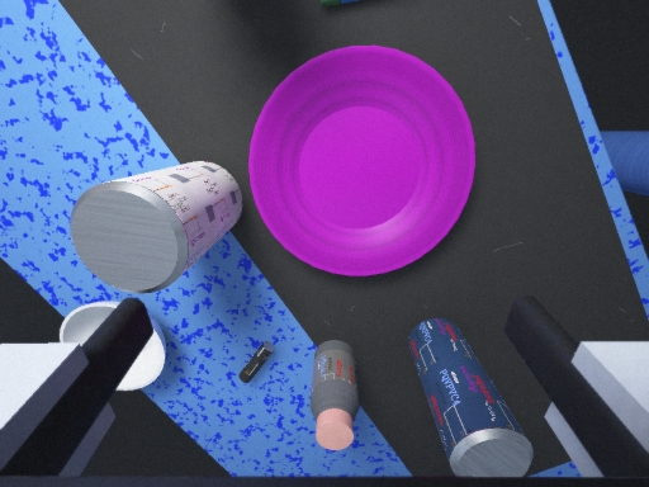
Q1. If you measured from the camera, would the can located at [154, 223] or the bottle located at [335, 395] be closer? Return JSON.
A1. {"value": "can"}

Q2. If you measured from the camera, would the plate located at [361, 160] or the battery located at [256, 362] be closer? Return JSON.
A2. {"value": "plate"}

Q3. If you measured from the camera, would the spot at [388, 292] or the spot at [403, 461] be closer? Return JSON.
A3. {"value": "spot at [388, 292]"}

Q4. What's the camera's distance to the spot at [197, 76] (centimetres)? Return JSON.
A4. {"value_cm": 25.8}

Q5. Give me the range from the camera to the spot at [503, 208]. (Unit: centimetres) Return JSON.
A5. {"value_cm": 28.6}

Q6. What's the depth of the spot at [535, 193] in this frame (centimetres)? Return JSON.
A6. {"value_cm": 28.1}

